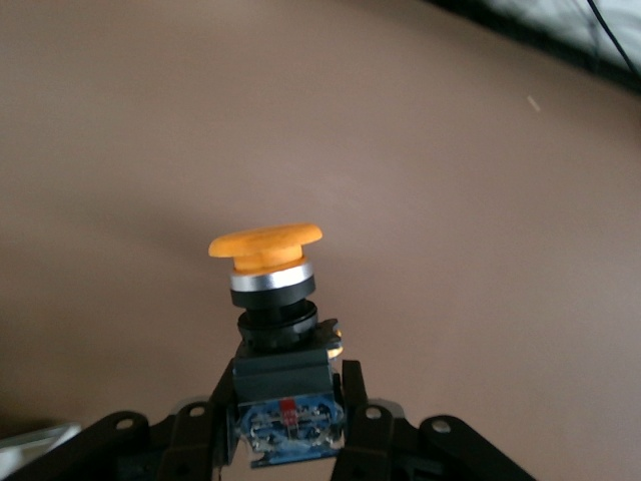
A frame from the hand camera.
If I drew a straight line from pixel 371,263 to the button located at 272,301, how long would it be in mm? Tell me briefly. It comes to 385 mm.
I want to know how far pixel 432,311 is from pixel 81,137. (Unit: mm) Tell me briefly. Close to 493 mm.
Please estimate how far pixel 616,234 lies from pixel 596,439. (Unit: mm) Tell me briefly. That's roughly 297 mm.
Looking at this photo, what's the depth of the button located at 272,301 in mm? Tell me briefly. Estimated at 130 mm.
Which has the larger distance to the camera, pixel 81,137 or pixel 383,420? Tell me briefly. Pixel 81,137 is more distant.
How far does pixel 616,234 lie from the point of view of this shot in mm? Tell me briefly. About 536 mm.
